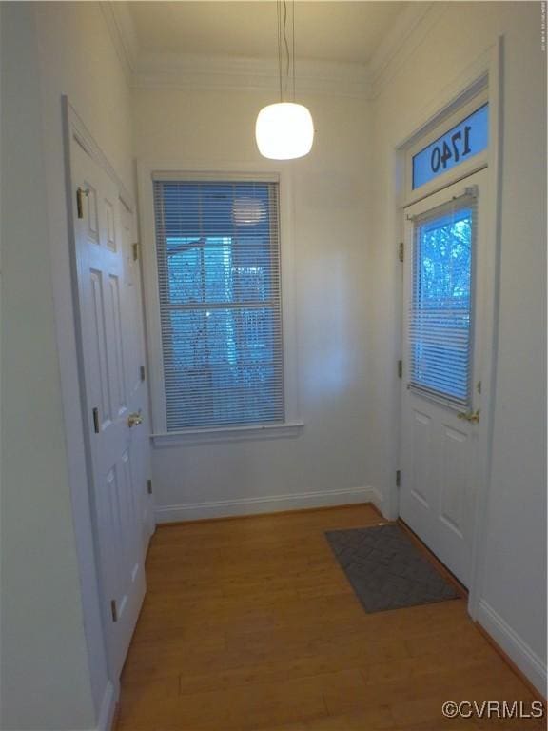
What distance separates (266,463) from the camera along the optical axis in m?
2.79

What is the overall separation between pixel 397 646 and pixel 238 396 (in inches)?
65.5

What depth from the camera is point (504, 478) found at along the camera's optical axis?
1.58 metres

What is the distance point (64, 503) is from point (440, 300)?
77.3 inches

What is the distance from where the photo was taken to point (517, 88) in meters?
1.42

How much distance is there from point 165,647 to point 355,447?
174 cm

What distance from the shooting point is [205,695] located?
4.85ft

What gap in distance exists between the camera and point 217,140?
2.47 m

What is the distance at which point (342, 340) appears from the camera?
276 centimetres

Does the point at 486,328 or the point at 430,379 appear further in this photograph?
the point at 430,379

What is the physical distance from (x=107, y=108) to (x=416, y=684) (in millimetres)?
2792

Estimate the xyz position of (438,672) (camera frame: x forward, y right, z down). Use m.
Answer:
(1.54, 0.66, 1.24)

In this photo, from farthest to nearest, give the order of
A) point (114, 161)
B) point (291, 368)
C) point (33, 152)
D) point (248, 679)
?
1. point (291, 368)
2. point (114, 161)
3. point (248, 679)
4. point (33, 152)

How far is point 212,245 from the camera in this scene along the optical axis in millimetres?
2561

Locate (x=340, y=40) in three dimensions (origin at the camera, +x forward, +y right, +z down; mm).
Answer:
(2252, 391, -1919)

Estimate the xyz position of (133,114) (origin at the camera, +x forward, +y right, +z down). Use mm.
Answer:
(2385, -878, -1568)

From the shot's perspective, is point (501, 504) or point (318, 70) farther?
point (318, 70)

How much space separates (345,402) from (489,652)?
5.18 ft

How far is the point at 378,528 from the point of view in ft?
8.46

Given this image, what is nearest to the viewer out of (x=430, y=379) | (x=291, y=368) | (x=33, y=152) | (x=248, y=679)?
(x=33, y=152)

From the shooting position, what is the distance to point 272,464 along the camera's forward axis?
280 centimetres

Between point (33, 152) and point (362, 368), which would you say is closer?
point (33, 152)

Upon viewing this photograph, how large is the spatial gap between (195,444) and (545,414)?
2055 millimetres
